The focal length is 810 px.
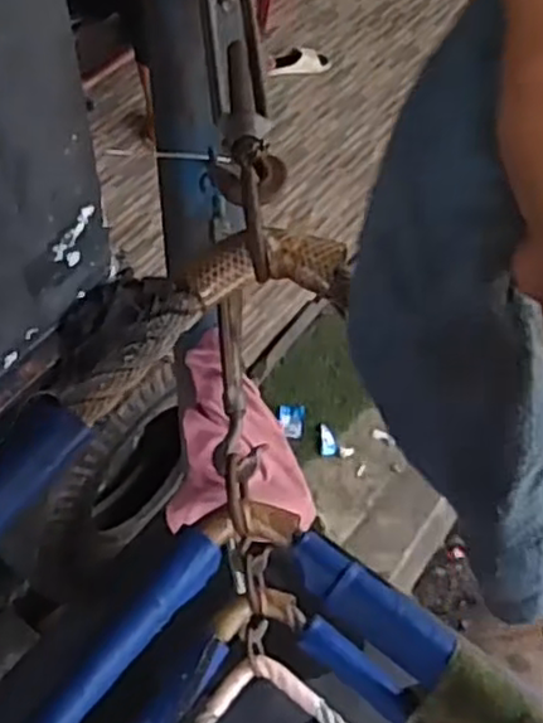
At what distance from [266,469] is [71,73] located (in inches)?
30.87

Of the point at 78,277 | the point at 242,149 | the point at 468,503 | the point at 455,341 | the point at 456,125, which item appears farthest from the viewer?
the point at 78,277

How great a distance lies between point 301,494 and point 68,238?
0.81 meters

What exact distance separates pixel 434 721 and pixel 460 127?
0.64 m

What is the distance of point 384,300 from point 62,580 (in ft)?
5.26

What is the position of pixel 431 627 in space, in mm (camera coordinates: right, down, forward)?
(132, 222, 682)

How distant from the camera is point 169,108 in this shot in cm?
89.8

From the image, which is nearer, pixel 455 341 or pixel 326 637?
pixel 455 341

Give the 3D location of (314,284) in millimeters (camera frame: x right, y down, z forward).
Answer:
(24, -45, 478)

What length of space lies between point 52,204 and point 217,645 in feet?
3.01

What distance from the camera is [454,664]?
2.217 ft

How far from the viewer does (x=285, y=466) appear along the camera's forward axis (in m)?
1.12

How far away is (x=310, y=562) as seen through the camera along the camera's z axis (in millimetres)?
717

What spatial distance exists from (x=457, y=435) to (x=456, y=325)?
5.5 cm

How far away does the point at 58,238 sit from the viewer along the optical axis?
5.246 feet

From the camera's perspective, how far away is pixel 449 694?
27.30 inches

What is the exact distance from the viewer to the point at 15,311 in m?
1.59

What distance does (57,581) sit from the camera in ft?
5.74

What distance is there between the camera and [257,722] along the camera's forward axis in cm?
137.3

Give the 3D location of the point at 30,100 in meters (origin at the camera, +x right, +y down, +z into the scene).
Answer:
(-0.403, -0.437, 1.327)

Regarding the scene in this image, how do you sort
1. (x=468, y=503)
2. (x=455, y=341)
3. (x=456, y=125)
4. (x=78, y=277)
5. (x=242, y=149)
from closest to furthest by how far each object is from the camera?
(x=456, y=125)
(x=455, y=341)
(x=468, y=503)
(x=242, y=149)
(x=78, y=277)

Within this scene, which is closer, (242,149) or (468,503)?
(468,503)
